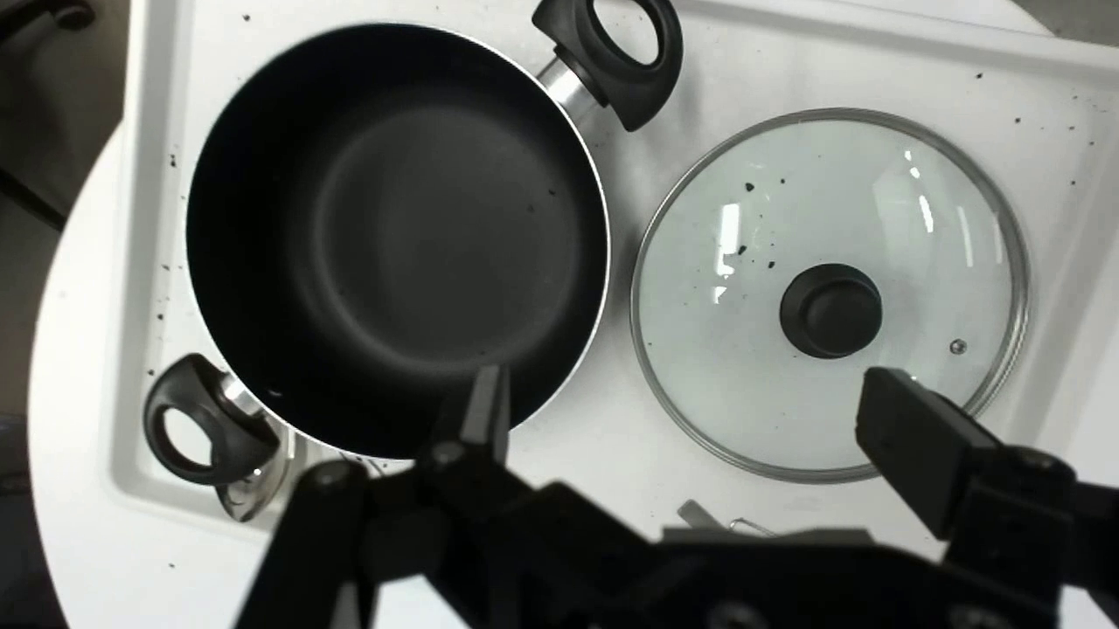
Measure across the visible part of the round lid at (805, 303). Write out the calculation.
Actual size ~ 25.6 cm
Endpoints: (654, 392), (999, 191)
Size in the image = sqrt((999 - 654)**2 + (392 - 191)**2) = 399 px
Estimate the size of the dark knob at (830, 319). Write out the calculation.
Actual size ~ 6.2 cm
Endpoints: (830, 264), (830, 358)
Size in the image = 358 - 264 = 94 px
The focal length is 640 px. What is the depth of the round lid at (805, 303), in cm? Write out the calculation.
Distance = focal length * actual size / size in the image = 640 * 25.6 / 399 = 41.1 cm
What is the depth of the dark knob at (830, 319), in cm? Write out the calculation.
Distance = focal length * actual size / size in the image = 640 * 6.2 / 94 = 42.2 cm
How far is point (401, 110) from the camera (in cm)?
45.2
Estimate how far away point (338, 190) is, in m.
0.466
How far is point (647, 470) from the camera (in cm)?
47.5
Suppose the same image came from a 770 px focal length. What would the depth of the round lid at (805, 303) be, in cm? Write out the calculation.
Distance = focal length * actual size / size in the image = 770 * 25.6 / 399 = 49.4 cm
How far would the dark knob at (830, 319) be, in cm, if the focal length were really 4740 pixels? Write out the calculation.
Distance = focal length * actual size / size in the image = 4740 * 6.2 / 94 = 312.6 cm
